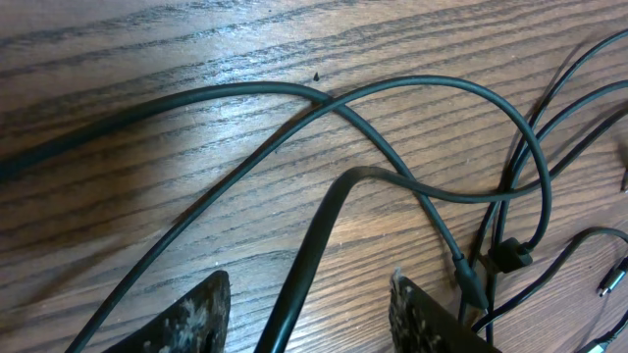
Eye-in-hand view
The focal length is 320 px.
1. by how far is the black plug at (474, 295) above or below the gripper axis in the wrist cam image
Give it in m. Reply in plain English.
The up/down move of the end effector in its own frame that lines it up with the black plug at (474, 295) is 0.063 m down.
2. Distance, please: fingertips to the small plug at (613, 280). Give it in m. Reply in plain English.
Right now, the small plug at (613, 280) is 0.323 m from the gripper tips.
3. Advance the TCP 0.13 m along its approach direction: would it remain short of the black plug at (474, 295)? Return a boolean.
false
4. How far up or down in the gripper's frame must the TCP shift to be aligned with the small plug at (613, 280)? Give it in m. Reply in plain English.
The gripper's vertical error to the small plug at (613, 280), expressed in its own frame, is 0.131 m down.
